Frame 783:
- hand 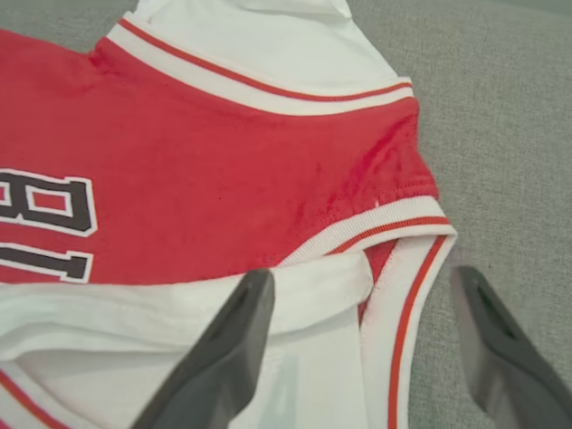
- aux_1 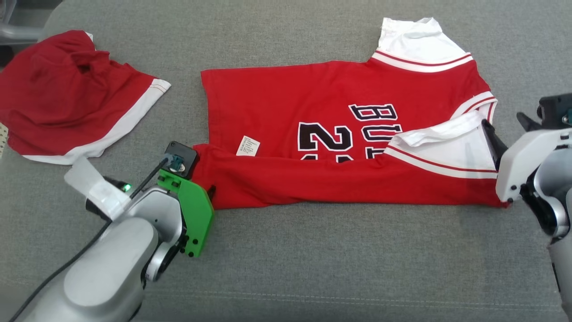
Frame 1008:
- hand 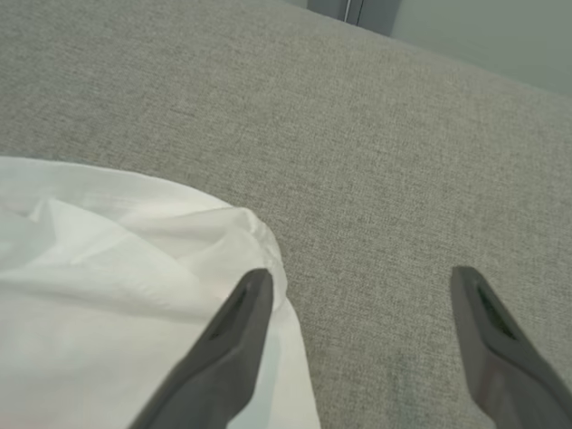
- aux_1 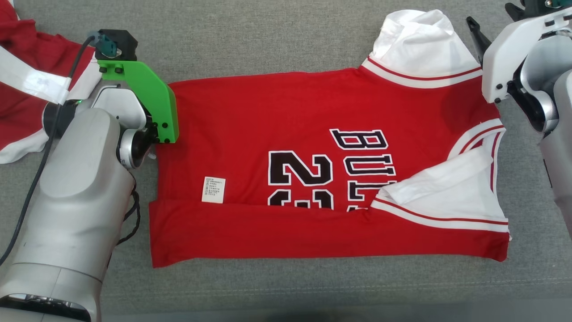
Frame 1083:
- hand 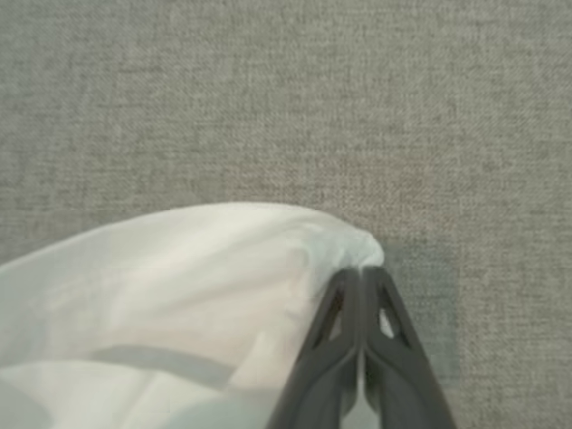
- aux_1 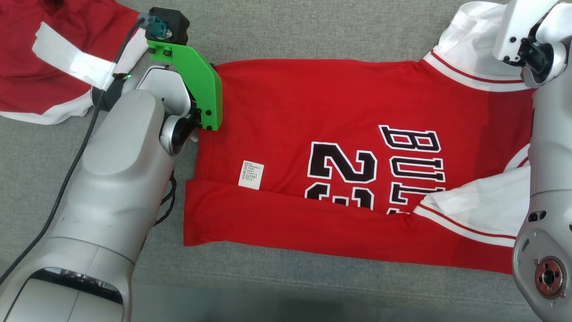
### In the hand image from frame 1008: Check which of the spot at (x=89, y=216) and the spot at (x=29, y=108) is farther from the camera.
I'd go with the spot at (x=29, y=108).

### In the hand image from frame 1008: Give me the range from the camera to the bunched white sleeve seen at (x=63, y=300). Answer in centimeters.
Approximately 13.5 cm.

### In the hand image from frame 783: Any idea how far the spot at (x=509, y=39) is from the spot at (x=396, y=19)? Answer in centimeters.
Somewhere around 7.4 cm.

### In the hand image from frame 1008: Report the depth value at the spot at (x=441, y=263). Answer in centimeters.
18.5 cm or so.

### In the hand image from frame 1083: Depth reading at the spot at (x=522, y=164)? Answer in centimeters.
I'd estimate 10.8 cm.

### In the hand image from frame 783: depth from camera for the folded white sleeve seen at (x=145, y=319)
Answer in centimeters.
It's about 15.2 cm away.

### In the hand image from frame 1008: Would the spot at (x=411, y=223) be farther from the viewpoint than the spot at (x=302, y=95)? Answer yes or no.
no

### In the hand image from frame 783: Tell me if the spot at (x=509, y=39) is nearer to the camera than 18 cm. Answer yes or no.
no

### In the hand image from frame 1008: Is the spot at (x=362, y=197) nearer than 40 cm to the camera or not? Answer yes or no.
yes

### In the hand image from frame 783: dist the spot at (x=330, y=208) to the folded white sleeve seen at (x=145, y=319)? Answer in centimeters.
Roughly 8.7 cm in a straight line.

